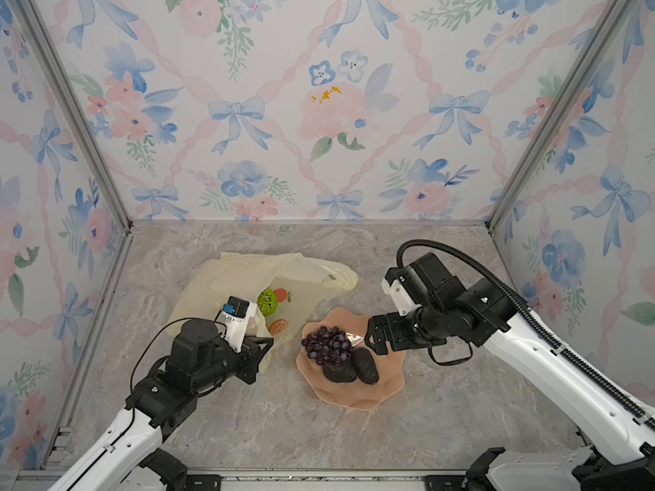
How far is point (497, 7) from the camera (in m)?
0.822
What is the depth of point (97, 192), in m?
1.130
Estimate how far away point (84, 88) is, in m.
0.935
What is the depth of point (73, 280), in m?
0.981
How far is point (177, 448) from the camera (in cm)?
81.5
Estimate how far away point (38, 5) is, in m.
0.805
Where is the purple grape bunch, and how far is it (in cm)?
(331, 345), 89.7 cm
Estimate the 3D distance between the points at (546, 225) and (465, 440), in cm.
61.7
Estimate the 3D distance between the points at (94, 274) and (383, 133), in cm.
90.4
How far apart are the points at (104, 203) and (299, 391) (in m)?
0.806
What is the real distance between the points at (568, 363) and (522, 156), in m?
0.838
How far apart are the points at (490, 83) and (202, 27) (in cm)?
69.5
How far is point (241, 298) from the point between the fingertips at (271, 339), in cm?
12.8
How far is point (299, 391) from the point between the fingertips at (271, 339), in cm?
20.3
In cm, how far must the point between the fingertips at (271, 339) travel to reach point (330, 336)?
20.5
